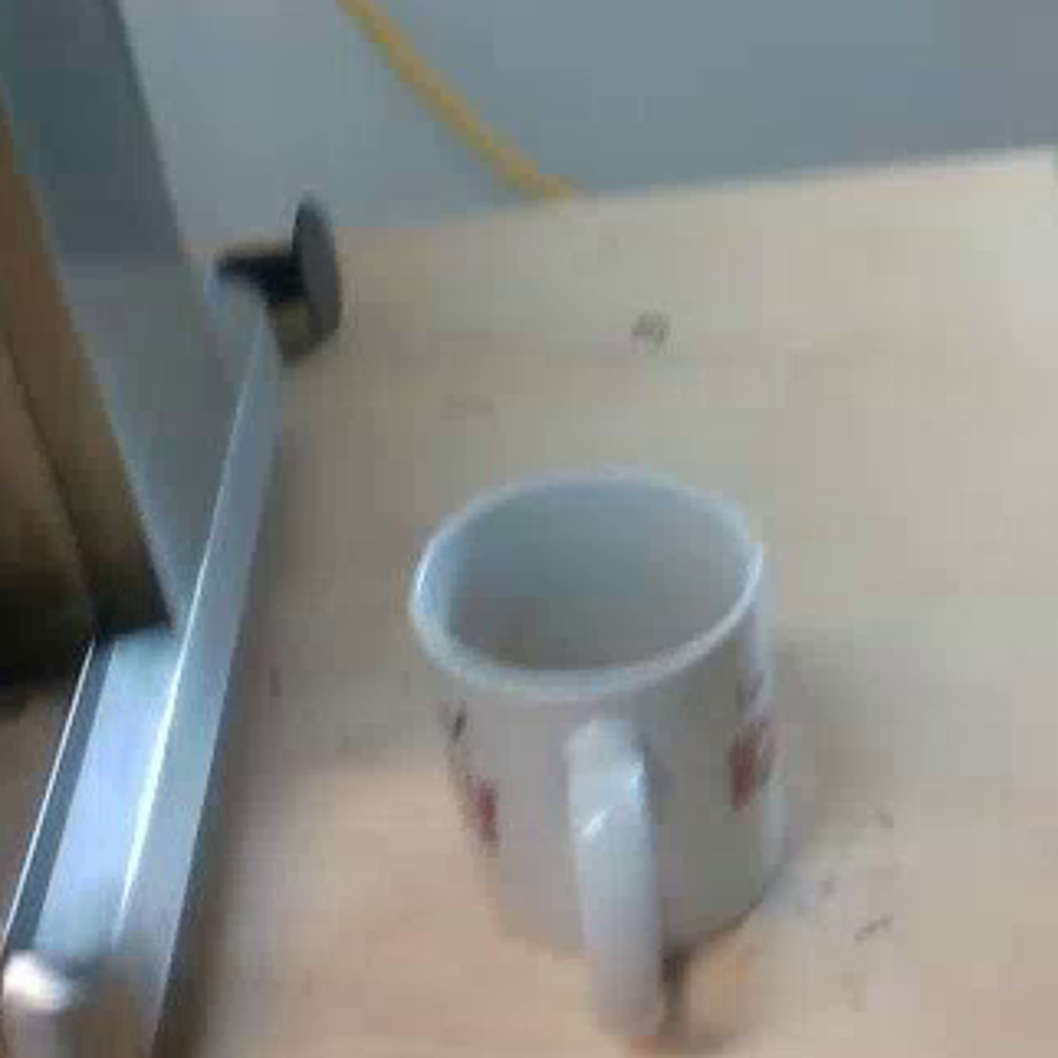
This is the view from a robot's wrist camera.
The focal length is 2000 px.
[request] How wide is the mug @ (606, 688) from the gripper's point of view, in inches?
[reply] 3.0
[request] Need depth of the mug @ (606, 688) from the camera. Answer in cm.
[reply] 42.9
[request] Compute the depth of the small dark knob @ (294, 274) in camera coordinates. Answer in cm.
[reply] 72.1
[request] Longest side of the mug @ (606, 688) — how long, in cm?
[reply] 13.8
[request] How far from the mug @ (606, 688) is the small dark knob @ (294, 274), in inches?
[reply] 13.2
